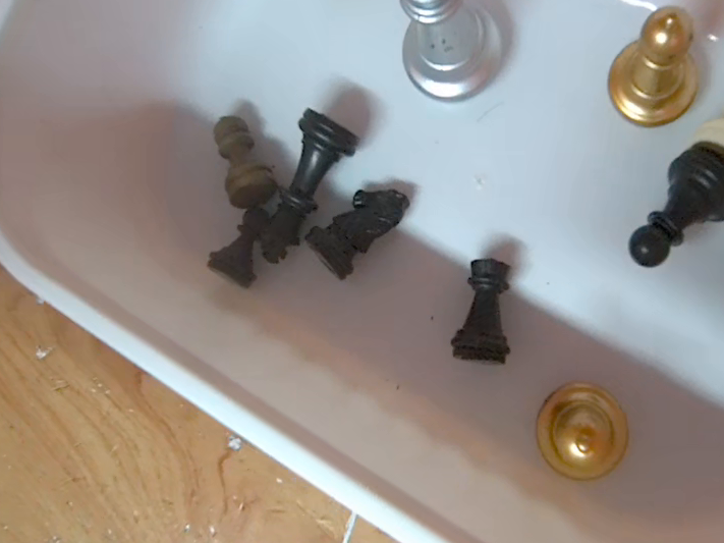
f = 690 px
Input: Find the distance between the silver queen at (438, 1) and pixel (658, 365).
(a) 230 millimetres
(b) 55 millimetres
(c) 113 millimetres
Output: c
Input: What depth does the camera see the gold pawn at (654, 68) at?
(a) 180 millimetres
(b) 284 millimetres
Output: a
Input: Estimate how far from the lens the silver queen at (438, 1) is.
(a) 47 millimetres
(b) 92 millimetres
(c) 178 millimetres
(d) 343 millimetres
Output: c
